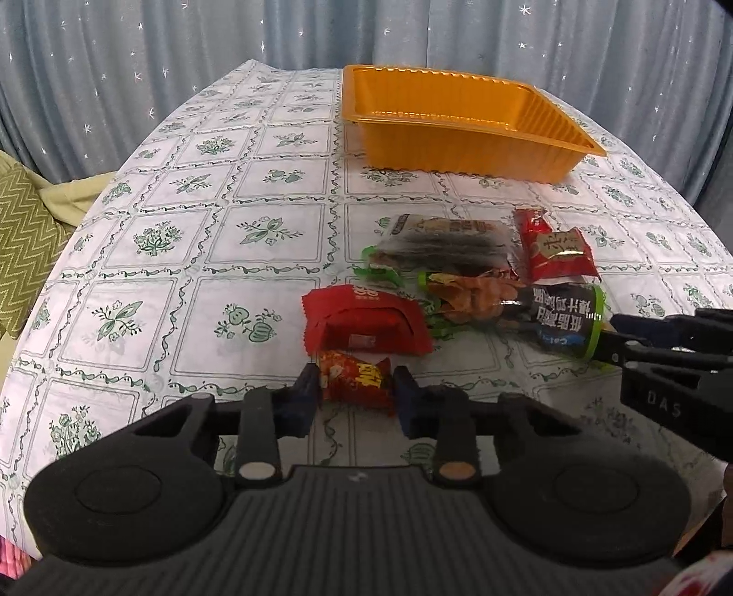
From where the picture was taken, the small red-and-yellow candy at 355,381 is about 15.1 cm away.
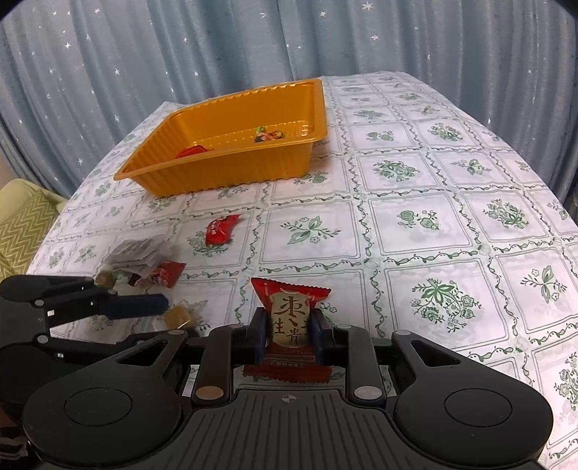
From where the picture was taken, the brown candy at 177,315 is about 19.6 cm away.
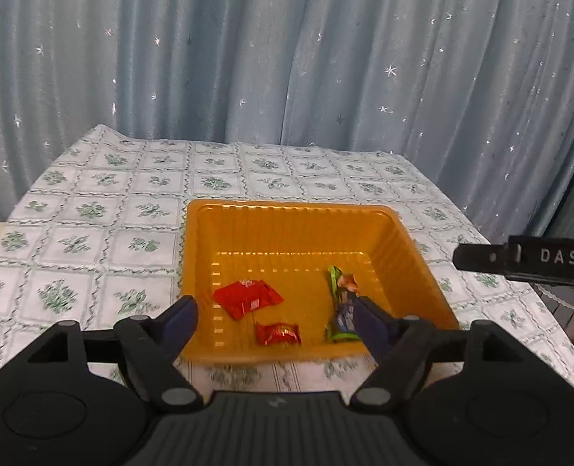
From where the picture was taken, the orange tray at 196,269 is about 31.6 cm away.
